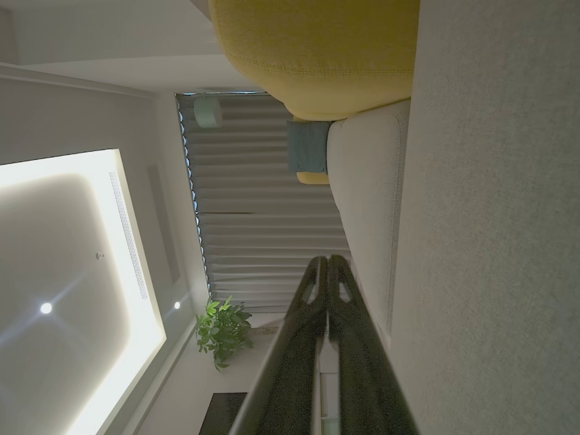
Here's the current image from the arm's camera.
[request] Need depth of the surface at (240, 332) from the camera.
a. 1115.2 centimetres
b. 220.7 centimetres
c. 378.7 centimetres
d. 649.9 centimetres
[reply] c
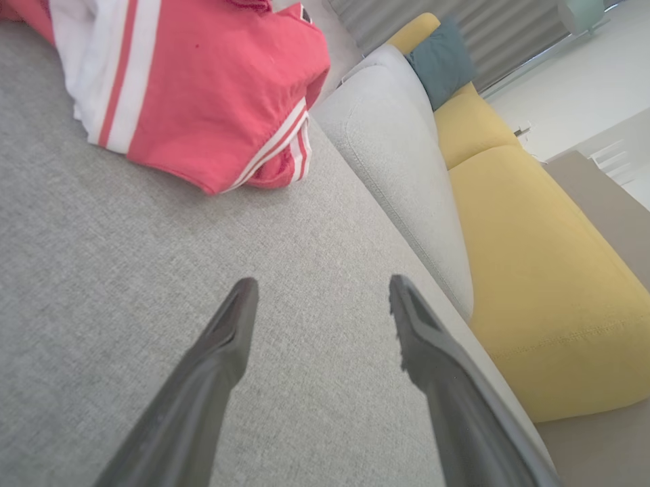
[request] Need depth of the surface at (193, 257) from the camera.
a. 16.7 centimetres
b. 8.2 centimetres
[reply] a
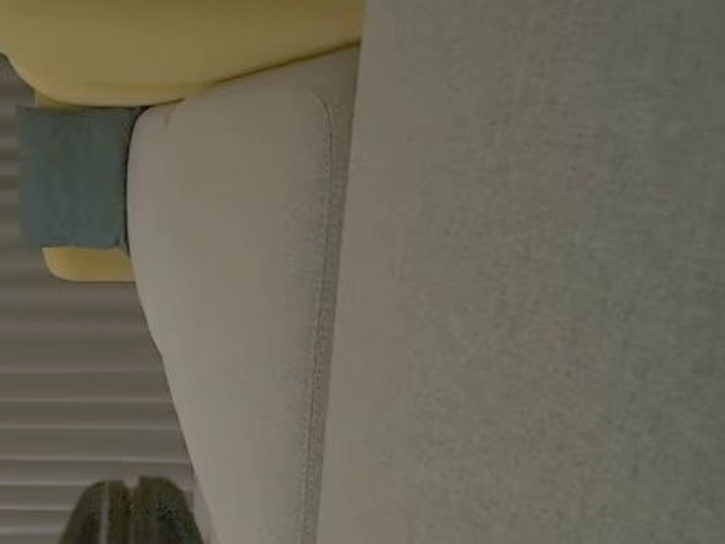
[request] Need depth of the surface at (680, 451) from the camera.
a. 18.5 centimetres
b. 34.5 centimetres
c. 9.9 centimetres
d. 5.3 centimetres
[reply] a
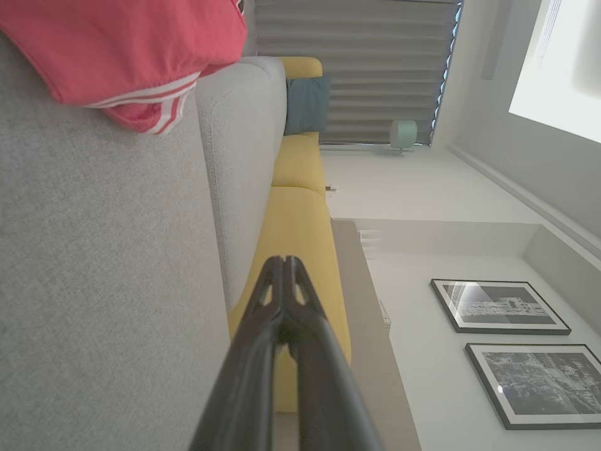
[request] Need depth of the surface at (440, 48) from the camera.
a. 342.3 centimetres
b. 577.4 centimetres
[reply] a
